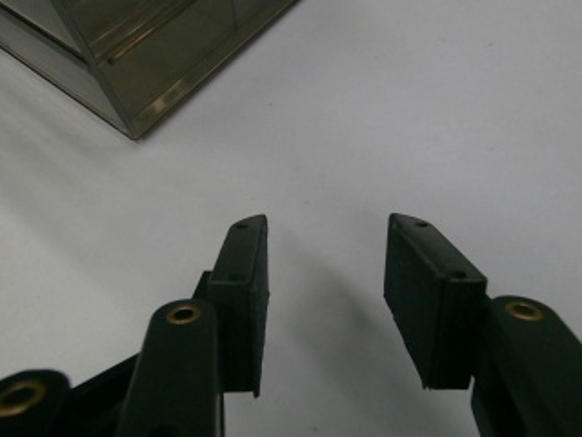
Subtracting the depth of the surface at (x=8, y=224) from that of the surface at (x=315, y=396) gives -0.024 m.
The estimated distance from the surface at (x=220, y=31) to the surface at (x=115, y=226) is 0.089 m.
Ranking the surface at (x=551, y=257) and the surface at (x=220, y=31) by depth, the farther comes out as the surface at (x=220, y=31).
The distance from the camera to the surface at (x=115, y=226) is 0.141 m.
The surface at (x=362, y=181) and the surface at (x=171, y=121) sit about 0.081 m from each other.
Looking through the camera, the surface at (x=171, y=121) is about 0.162 m away.
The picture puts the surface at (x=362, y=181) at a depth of 0.150 m.
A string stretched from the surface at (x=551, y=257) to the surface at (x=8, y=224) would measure 0.192 m.
